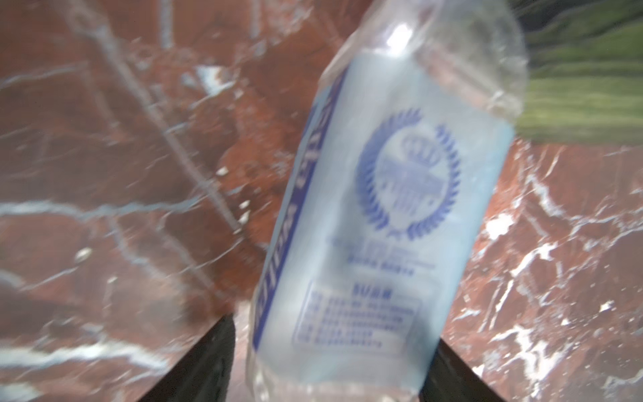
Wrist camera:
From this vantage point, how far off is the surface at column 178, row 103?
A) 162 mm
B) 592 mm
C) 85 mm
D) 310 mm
C)
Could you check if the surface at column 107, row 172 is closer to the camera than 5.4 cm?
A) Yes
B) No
B)
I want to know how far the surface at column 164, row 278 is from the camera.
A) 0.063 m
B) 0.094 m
B)
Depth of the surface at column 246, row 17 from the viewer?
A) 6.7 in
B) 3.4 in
B)
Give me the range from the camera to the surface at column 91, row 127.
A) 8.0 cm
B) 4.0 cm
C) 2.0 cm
A)
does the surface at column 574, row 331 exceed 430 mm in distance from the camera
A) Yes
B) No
B)
